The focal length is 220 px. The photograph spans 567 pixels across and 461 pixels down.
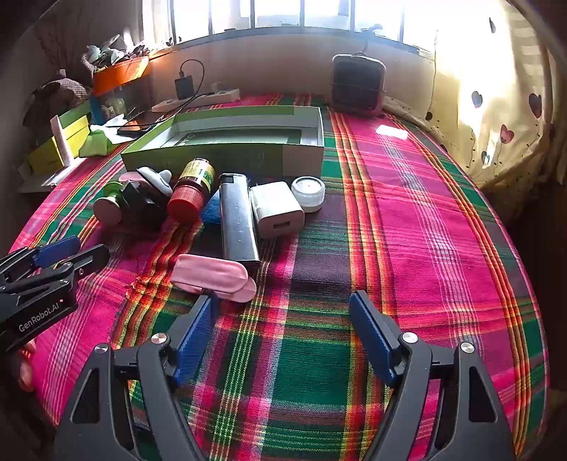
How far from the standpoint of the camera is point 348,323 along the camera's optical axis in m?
0.11

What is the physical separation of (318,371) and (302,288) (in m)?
0.05

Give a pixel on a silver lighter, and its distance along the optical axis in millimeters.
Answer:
[237,219], 142 millimeters

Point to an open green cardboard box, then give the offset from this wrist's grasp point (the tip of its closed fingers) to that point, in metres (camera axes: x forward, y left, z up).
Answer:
(227, 155), offset (0.070, 0.055, 0.117)

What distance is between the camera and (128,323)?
108mm

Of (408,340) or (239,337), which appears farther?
(239,337)

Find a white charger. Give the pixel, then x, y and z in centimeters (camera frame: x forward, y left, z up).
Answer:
[276, 208], at (14.8, 0.4, 2.0)

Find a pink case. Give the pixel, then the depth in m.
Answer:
(216, 277), 0.112 m

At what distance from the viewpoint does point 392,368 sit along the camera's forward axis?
61 millimetres

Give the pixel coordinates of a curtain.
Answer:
(495, 106)

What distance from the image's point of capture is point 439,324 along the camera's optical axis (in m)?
0.10

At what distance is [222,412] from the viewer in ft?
0.26

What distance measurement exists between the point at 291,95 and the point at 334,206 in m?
0.50

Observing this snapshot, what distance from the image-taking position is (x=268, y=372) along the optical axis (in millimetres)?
96

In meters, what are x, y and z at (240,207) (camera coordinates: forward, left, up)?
(0.147, 0.028, 0.021)

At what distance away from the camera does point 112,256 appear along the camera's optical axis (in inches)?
5.71

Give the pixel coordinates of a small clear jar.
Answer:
(308, 192)

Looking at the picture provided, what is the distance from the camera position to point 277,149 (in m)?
0.19

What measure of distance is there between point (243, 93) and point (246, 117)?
1.183 ft

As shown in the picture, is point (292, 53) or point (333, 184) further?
point (292, 53)

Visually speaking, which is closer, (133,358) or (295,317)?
(133,358)

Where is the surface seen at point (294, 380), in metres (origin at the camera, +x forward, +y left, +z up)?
(0.093, -0.006, -0.072)

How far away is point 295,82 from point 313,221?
557 millimetres
